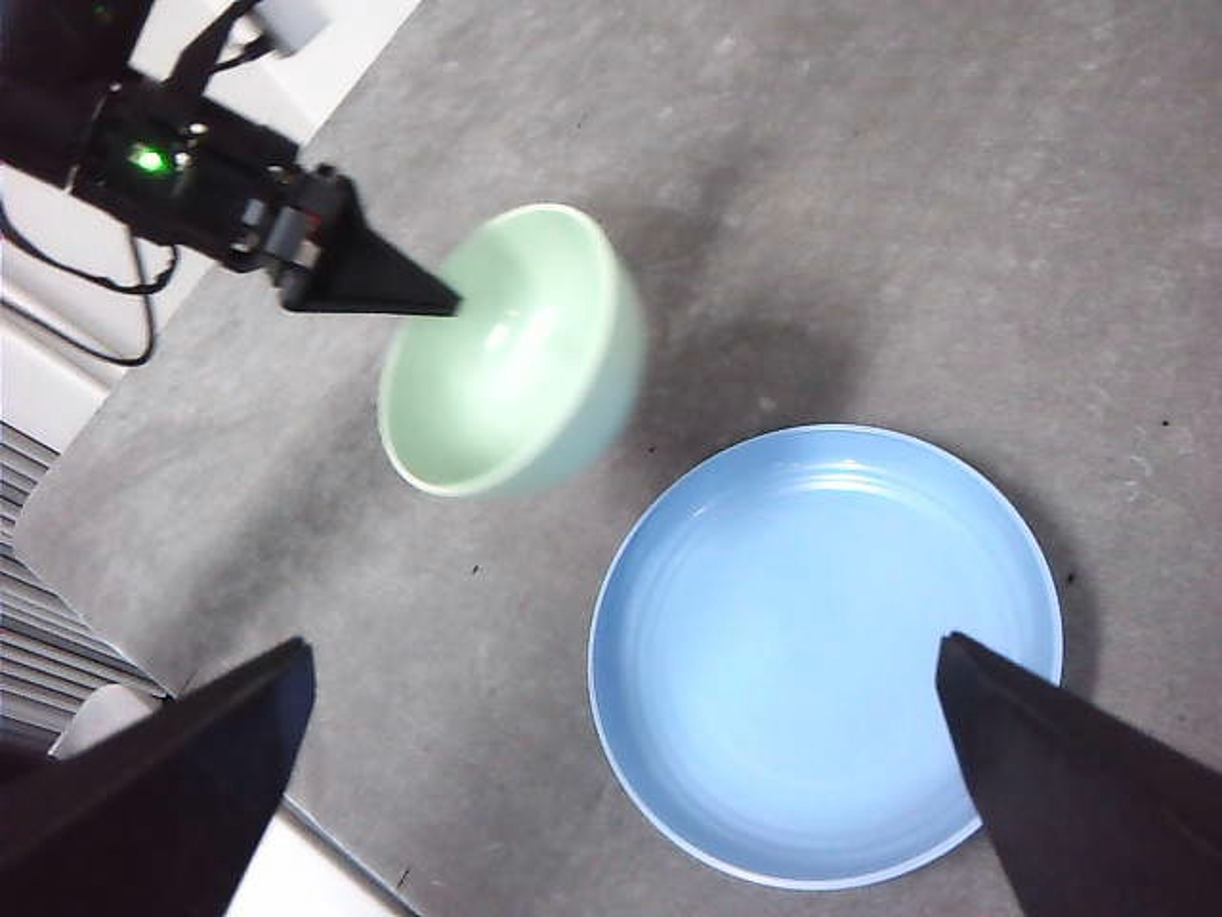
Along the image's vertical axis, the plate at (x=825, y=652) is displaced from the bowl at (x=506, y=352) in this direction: down.
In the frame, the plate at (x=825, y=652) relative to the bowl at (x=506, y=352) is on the right.
